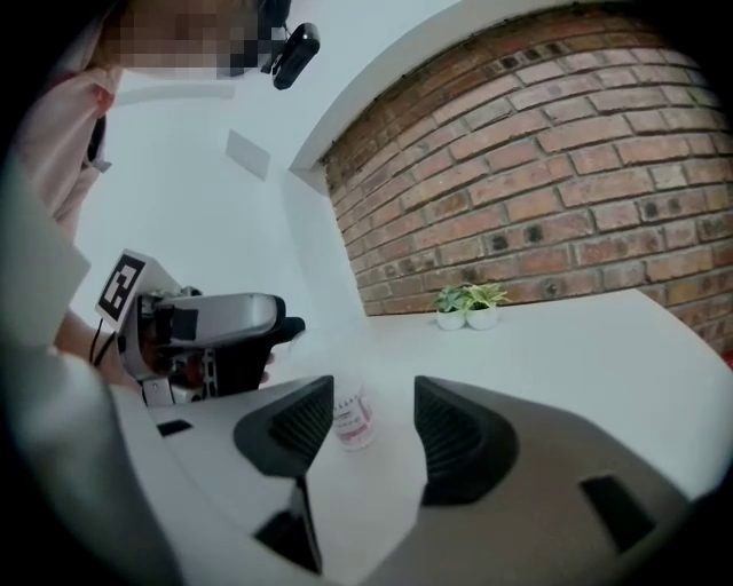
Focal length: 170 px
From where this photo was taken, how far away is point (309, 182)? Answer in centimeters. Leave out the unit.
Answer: 61.3
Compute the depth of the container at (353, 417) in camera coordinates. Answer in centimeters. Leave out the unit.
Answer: 14.1
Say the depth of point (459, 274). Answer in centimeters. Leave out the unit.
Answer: 40.5
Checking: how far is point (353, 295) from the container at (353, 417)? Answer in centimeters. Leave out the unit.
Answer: 55.1
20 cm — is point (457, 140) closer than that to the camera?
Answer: No
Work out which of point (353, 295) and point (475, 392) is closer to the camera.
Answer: point (475, 392)
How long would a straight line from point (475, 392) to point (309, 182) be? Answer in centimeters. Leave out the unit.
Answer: 79.6
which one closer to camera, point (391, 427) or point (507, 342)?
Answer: point (391, 427)
